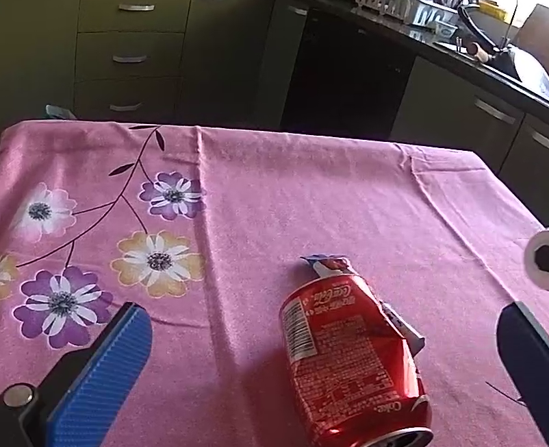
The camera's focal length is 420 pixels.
**Question:** Point 217,437 — depth?
Options: 16 in | 9 in | 5 in
**Answer:** 9 in

**Question:** Estimate the distance from the camera to point 469,192.
Options: 10 in | 39 in | 20 in
**Answer:** 20 in

**Question:** Range to point 16,240?
Options: 12 in | 22 in
**Answer:** 12 in

**Question:** Nearer to camera: point 322,242, or point 11,376?
Options: point 11,376 | point 322,242
**Answer:** point 11,376

**Question:** Estimate the camera's range to point 265,429.
Options: 17 in | 34 in | 9 in
**Answer:** 9 in

**Question:** Point 89,182 is how far from the camera?
Options: 8 in | 15 in | 3 in | 5 in
**Answer:** 15 in

**Question:** Work out how far point 16,240 is from point 11,376.
Options: 20 in | 10 in | 5 in
**Answer:** 5 in

